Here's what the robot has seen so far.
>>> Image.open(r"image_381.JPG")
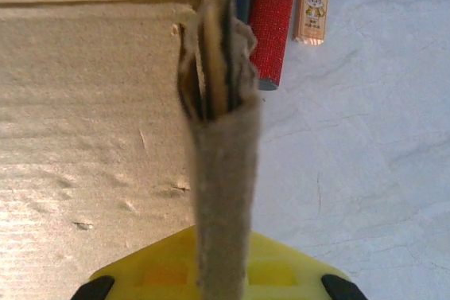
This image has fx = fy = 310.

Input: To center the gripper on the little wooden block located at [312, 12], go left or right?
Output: right
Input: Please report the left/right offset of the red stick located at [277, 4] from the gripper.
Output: right: 57 millimeters
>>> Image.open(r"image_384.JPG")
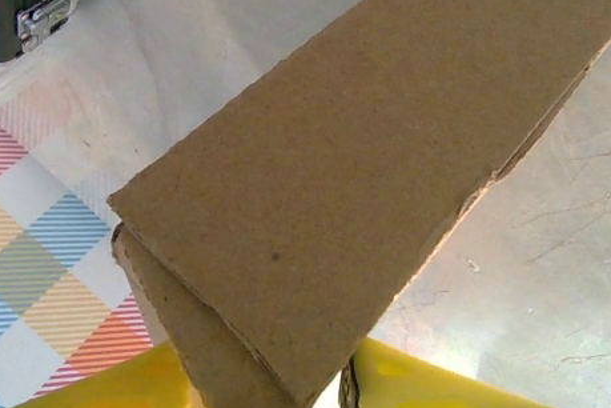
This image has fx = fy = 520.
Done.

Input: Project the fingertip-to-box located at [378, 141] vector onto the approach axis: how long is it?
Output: 18 millimeters
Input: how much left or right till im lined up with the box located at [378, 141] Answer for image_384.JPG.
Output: right: 19 millimeters
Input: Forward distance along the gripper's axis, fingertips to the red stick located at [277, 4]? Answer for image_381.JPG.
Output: 237 millimeters
